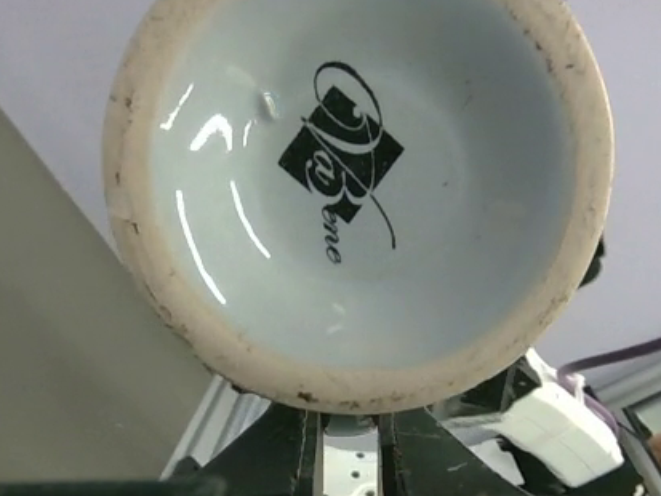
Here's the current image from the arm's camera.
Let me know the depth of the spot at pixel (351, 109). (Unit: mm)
94 mm
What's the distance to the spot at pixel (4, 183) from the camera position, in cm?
61.0 cm
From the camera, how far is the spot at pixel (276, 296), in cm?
9.3 cm
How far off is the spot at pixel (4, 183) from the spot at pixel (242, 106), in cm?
59.6 cm
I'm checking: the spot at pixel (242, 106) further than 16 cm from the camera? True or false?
false
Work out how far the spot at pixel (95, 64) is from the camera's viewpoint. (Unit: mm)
706 mm
